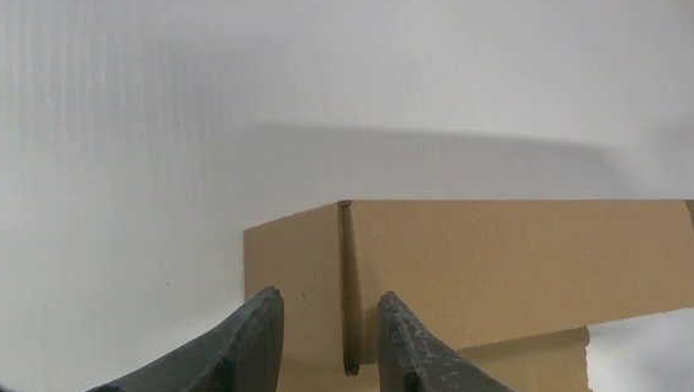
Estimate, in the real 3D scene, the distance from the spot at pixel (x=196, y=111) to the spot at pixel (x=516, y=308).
0.151 metres
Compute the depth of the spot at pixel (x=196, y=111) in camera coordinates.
0.229 metres
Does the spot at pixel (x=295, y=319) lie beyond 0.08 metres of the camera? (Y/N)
Y
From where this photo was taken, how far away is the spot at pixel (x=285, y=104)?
0.250 metres
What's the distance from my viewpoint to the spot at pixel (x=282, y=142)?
0.247 metres
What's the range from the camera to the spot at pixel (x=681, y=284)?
0.224 metres
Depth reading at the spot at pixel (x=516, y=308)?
0.178 metres
